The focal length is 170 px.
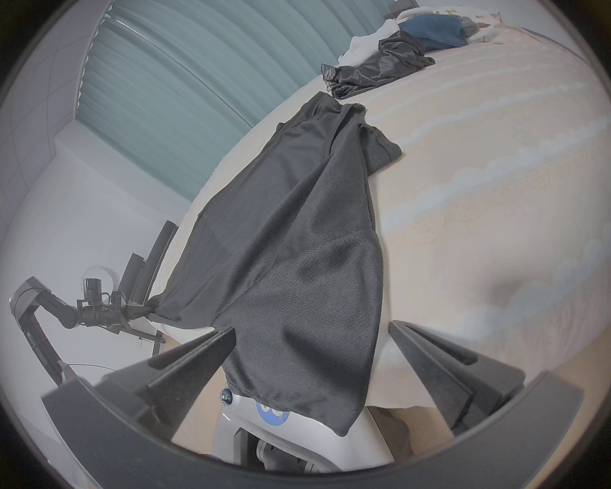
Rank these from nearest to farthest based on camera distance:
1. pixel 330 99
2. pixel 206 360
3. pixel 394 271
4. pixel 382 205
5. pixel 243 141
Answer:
pixel 206 360 < pixel 394 271 < pixel 382 205 < pixel 330 99 < pixel 243 141

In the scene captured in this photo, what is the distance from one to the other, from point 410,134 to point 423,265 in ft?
0.421

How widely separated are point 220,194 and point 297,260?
1.493ft

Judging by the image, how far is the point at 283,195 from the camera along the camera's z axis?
0.206m

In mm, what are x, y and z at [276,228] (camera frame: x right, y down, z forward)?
(-28, -15, 162)

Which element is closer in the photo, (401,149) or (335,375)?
(335,375)

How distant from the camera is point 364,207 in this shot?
11.6 cm

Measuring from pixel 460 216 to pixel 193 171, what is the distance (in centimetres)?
256.6

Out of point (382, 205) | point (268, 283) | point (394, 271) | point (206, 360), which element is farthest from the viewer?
point (268, 283)

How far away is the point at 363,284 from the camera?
92mm

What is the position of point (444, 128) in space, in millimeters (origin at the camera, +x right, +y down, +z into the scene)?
(121, -101, 103)

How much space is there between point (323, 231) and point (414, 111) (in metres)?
0.173

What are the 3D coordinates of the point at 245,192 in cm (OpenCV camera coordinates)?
(-11.7, -10.2, 31.2)

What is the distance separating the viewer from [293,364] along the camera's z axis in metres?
0.090

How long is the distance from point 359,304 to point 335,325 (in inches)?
0.74

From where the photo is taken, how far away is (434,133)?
0.355 feet

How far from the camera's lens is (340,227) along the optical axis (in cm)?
11.9

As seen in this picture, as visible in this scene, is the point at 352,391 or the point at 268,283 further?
the point at 268,283

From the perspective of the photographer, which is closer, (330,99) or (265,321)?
(265,321)

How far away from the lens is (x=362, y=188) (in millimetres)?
124

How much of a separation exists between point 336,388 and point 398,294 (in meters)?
0.061

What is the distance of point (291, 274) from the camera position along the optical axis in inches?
4.79

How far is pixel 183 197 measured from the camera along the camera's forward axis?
2.228 m
